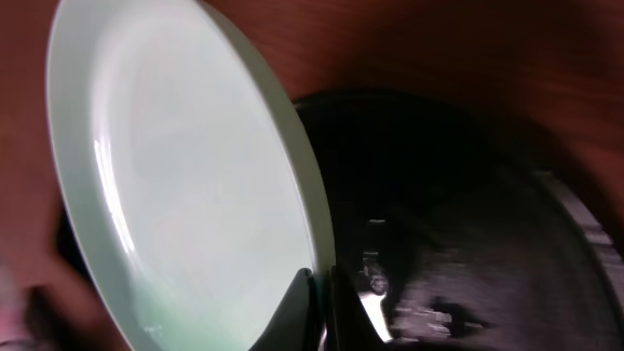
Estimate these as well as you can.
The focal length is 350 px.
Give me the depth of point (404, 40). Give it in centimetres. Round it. 27 cm
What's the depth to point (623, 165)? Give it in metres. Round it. 0.19 m
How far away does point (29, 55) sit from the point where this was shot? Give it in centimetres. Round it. 65 cm
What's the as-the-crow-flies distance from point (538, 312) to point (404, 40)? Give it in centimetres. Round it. 20 cm
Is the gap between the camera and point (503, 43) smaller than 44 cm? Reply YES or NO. YES
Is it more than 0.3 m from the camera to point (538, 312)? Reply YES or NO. NO
